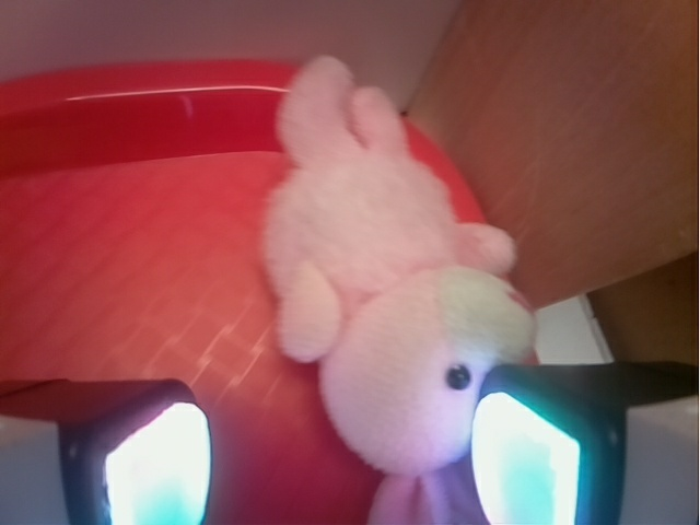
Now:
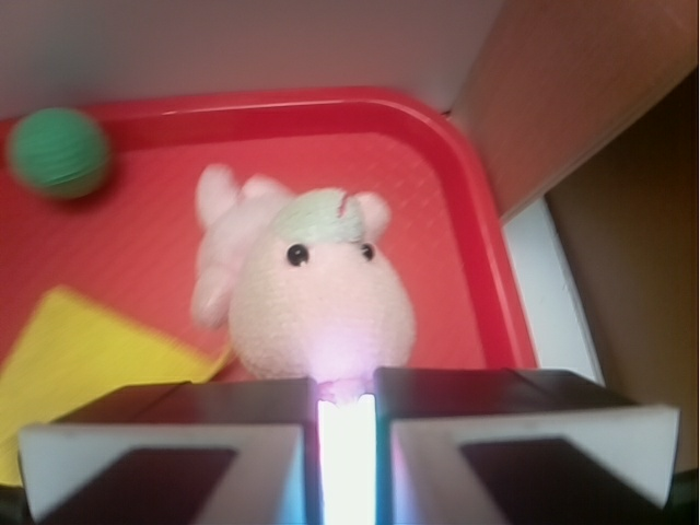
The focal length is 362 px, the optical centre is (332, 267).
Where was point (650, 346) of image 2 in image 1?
out of view
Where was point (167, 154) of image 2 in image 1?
out of view
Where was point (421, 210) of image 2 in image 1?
hidden
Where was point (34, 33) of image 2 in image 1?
out of view
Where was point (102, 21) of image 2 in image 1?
out of view
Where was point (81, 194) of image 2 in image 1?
out of view
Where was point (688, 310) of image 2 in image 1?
out of view
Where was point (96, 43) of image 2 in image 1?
out of view
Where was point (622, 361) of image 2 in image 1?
out of view
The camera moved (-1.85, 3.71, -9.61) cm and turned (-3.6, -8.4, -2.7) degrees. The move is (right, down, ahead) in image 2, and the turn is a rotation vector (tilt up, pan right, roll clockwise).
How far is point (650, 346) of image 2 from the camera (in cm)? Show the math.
In image 1: out of view, so can't triangulate
Estimated depth ~ 14.8 cm
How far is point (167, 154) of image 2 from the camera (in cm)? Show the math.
In image 1: out of view, so can't triangulate
Estimated depth ~ 18.1 cm
